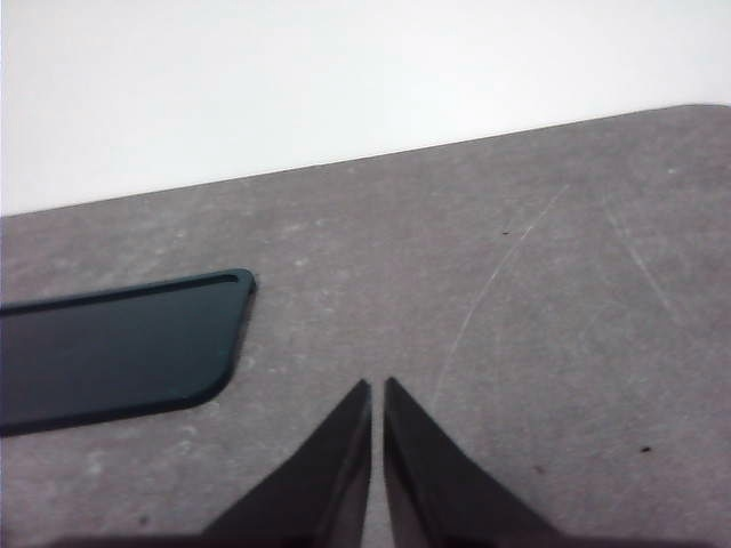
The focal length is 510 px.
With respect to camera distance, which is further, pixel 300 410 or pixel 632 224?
pixel 632 224

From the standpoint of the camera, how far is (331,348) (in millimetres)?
349

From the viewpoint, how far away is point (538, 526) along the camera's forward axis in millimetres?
68

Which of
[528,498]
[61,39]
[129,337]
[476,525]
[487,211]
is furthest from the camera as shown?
[61,39]

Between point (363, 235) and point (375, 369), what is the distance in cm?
19.4

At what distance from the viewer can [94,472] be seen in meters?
0.287

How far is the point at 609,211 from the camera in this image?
457 mm

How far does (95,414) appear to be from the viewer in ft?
1.049

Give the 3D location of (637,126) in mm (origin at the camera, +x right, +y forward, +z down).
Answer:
(326, 641, -181)

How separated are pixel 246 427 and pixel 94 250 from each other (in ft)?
1.203

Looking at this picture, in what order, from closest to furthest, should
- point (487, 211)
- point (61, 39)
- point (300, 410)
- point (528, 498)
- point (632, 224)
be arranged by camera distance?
point (528, 498) < point (300, 410) < point (632, 224) < point (487, 211) < point (61, 39)

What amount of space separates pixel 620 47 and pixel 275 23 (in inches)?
16.69

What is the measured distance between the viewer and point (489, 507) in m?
0.072

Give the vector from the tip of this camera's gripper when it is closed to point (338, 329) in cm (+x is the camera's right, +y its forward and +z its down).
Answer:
(-2.7, 24.5, 1.1)

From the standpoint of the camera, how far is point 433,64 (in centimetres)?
64.1

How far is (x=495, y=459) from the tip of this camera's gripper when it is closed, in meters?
0.154

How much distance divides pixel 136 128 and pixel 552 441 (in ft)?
2.037

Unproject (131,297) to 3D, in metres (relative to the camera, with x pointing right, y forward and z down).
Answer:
(-0.211, 0.451, 0.022)

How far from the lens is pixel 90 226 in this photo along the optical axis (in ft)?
2.058

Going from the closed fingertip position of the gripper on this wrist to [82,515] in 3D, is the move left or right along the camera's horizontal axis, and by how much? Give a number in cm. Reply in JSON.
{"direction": "left", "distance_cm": 14.9}

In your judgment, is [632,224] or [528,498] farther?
[632,224]

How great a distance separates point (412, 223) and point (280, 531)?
0.444 m

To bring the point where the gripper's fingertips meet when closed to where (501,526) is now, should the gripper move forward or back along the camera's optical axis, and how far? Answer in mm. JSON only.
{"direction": "back", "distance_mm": 56}

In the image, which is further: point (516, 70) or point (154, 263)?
point (516, 70)

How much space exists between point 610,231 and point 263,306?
290 millimetres

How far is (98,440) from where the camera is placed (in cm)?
30.8

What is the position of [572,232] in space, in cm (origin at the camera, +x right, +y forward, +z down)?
(16.7, 43.6, -3.4)
